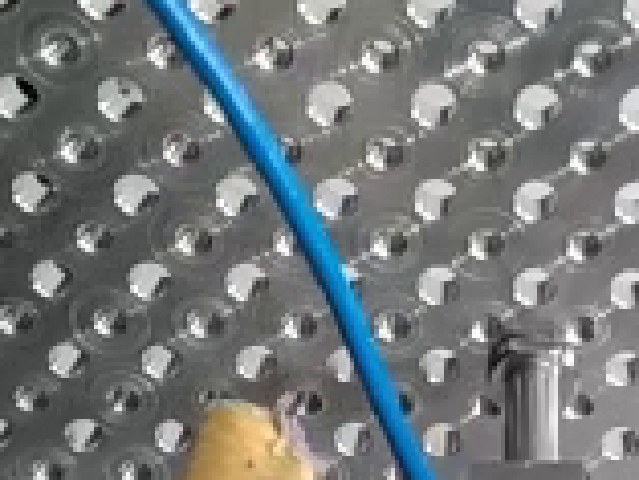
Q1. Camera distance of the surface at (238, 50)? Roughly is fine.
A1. 24 centimetres

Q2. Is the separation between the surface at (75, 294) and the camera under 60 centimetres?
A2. yes

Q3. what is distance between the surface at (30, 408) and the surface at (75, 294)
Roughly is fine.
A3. 3 centimetres

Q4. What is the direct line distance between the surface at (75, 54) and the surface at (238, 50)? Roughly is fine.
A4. 3 centimetres

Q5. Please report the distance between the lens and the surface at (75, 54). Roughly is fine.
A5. 25 centimetres

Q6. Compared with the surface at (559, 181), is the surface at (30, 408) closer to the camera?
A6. no

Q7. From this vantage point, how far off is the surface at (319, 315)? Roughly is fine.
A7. 27 centimetres

